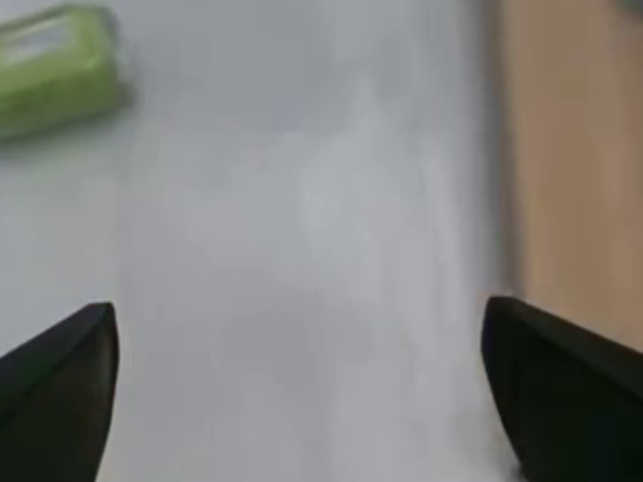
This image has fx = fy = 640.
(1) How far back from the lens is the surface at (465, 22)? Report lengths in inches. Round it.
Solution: 17 inches
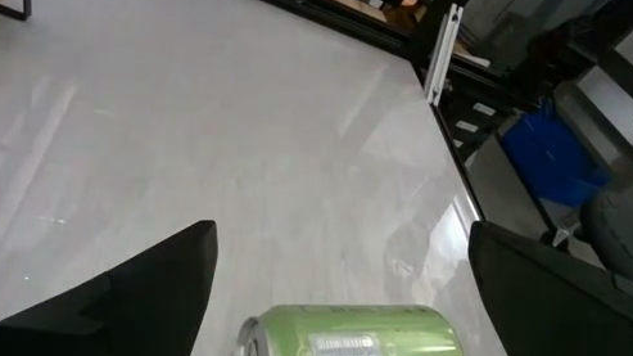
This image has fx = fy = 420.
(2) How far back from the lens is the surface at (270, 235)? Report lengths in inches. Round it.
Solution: 12 inches
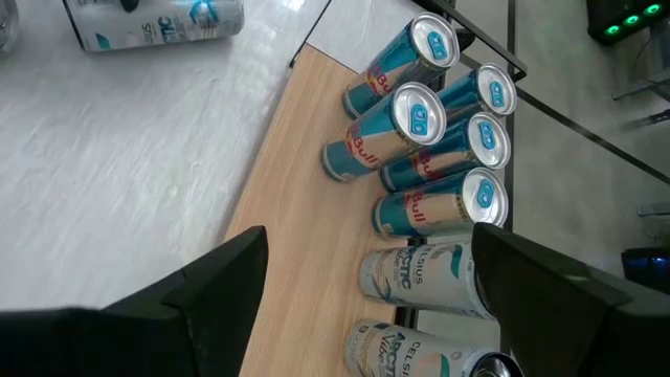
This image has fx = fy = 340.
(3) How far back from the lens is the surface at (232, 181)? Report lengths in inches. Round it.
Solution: 15 inches
